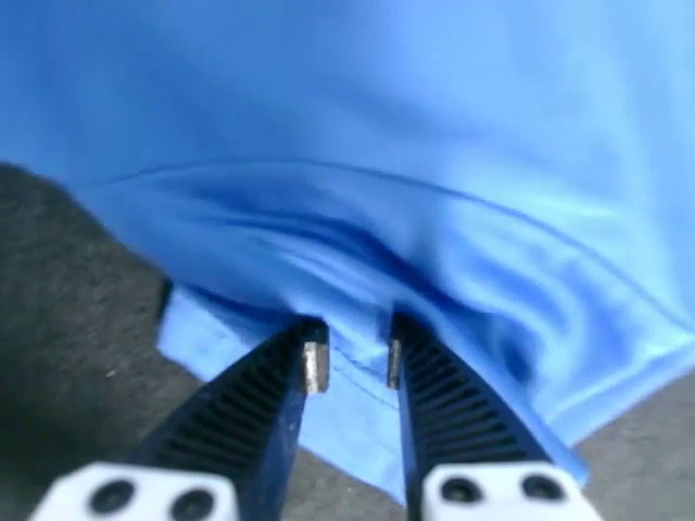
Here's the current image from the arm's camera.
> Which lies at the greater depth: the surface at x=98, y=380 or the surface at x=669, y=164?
The surface at x=98, y=380.
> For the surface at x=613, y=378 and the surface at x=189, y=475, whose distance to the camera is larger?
The surface at x=613, y=378.
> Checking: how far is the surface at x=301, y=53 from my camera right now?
About 4 inches.
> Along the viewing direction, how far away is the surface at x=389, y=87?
About 4 inches.
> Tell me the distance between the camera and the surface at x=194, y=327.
About 5 inches.
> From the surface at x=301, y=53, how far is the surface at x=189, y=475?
About 3 inches.
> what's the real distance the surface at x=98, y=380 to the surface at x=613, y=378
About 6 inches.
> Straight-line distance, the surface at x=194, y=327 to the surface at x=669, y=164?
About 5 inches.
